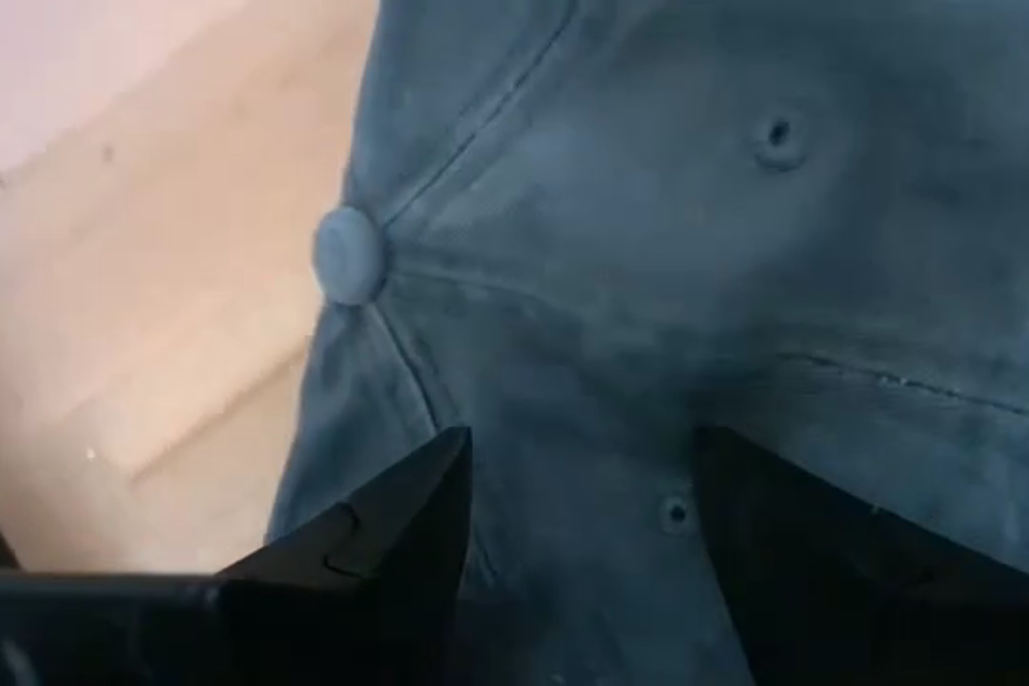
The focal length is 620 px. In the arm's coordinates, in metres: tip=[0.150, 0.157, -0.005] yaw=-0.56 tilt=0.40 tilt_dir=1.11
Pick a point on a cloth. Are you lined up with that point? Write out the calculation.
Cloth: pixel (734, 212)
Where the gripper would land: (565, 456)
Gap right in the image ≈ 0.028 m
Gap up in the image ≈ 0.041 m
Image right, in the arm's axes = (cos(yaw), sin(yaw)) = (cos(-0.56), sin(-0.56)) = (0.847, -0.531)
Image up, in the arm's axes = (-sin(yaw), cos(yaw)) = (0.531, 0.847)
Move = gap right × image right + gap up × image up = 0.028 × (0.847, -0.531) + 0.041 × (0.531, 0.847) = (0.045, 0.020) m
Goal = tip + move = (0.150, 0.157) + (0.045, 0.020) = (0.195, 0.177) m
Length of the move = √(0.045² + 0.020²) = 0.049 m
Lined up (within 0.02 m)? 0.049 ≥ 0.02, so no
